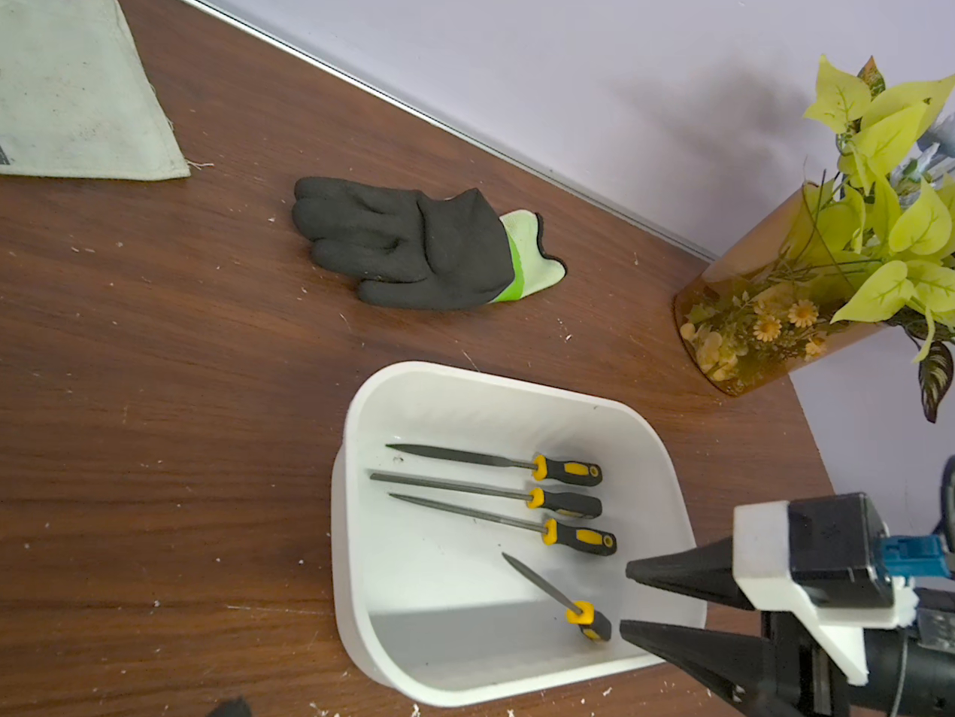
The lateral shift required before the jaws line up with the white storage box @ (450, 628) is 2.6 cm left.
The camera's distance to the white storage box comes out to 30.0 cm.
Before approaching the black glove, the arm must first move 4.5 cm left and 2.0 cm up.
In this image, the depth of the black glove is roughly 38.8 cm.
